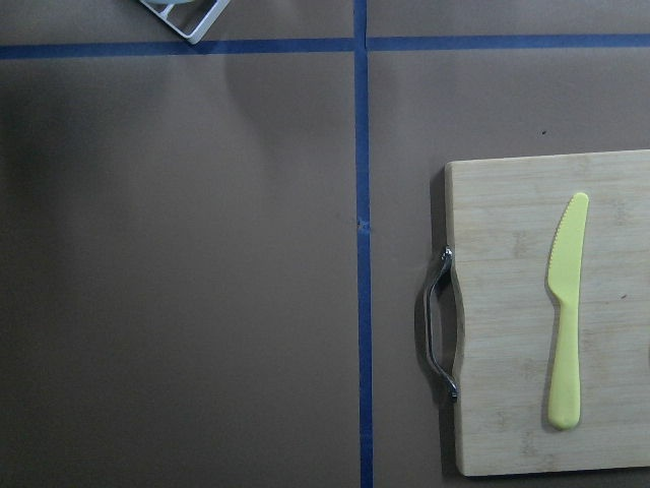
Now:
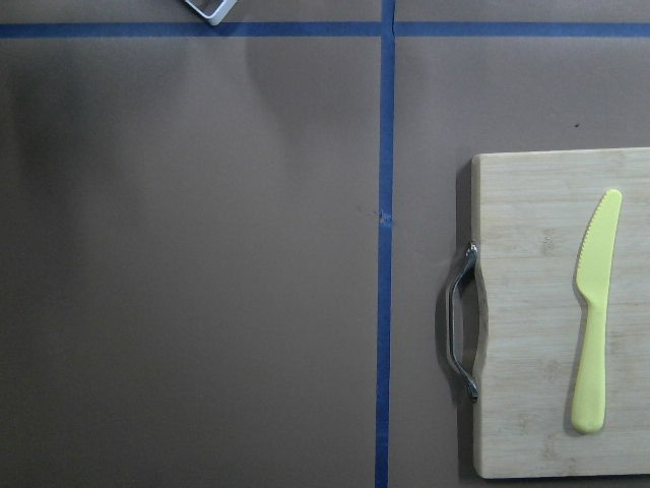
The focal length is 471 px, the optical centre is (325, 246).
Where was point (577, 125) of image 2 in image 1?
[544, 132]
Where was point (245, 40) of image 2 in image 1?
[223, 57]
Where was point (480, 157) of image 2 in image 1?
[452, 164]
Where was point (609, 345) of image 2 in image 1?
[582, 342]
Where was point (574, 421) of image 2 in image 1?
[551, 417]
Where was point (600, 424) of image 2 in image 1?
[576, 420]
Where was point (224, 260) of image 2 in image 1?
[208, 270]
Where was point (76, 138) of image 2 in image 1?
[62, 155]
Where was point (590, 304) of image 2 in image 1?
[562, 303]
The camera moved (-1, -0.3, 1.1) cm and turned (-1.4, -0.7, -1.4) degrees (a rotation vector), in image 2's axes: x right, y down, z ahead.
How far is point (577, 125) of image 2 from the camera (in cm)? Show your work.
Match in image 1: (544, 132)
Lens distortion: small
Corrected for the turn = (544, 132) rotated by (1.4, 0.7, 1.4) degrees = (555, 125)
Shift in x = 555 - 577 = -22 px
Pixels from centre = 555 - 325 = 230 px
Depth = (focal length * move right - pixels from centre * move ahead) / shift = (471 * (-1) - 230 * 1.1) / (-22) = (-471 - 253) / (-22) = -724 / (-22) = 32.9 cm
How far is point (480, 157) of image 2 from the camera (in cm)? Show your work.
Match in image 1: (452, 164)
Lens distortion: small
Corrected for the turn = (452, 164) rotated by (1.4, 0.7, 1.4) degrees = (461, 155)
Shift in x = 461 - 480 = -19 px
Pixels from centre = 461 - 325 = 136 px
Depth = (focal length * move right - pixels from centre * move ahead) / shift = (471 * (-1) - 136 * 1.1) / (-19) = (-471 - 149.6) / (-19) = -620.6 / (-19) = 32.7 cm
